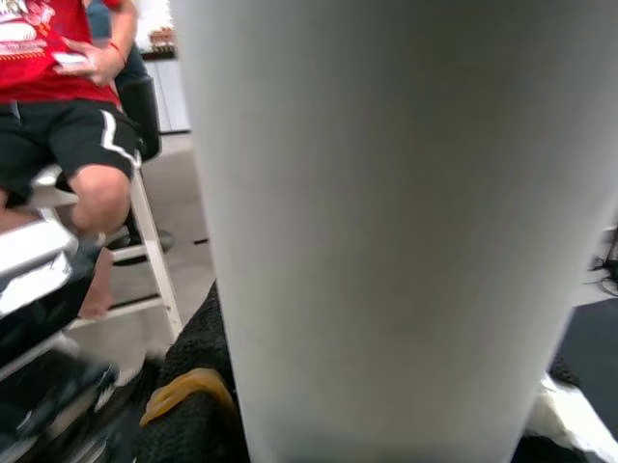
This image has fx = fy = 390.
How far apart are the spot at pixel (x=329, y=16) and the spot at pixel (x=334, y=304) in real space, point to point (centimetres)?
3.6 cm
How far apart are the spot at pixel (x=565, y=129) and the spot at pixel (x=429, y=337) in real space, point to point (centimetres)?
3.1 cm
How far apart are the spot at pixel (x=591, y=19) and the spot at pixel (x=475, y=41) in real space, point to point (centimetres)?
1.3 cm
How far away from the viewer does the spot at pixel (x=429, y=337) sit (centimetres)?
5.5 cm
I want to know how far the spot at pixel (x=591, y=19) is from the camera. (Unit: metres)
0.042 m
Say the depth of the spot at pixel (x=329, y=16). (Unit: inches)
1.7 in
